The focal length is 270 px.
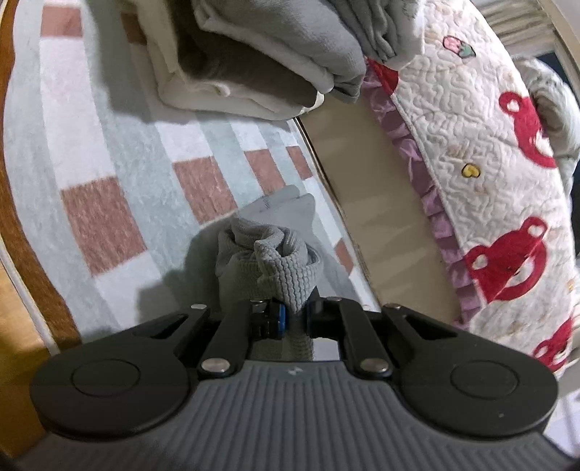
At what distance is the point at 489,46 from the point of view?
39.4 cm

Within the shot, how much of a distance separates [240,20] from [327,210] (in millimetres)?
415

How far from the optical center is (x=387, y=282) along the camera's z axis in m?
0.61

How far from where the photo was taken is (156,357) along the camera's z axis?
60 mm

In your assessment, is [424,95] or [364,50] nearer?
[364,50]

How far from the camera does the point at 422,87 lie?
0.46m

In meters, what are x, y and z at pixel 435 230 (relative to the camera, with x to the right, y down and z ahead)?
(0.310, 0.010, 0.527)

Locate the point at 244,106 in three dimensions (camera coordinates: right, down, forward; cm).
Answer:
(-6.4, -16.4, 34.2)

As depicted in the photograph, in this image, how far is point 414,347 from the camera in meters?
0.07

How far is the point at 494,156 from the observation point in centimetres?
44.2

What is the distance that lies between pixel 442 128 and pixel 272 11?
1.457 ft

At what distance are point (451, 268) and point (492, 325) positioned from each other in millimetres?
213

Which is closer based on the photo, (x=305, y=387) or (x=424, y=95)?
(x=305, y=387)

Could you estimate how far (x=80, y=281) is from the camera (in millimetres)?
138

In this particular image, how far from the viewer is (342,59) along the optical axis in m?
0.27

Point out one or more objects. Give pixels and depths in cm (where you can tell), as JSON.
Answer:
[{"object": "grey garment", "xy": [276, 254]}, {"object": "quilt", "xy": [482, 163], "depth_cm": 45.5}]

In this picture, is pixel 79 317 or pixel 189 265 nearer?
pixel 79 317

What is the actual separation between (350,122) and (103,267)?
53.9 centimetres
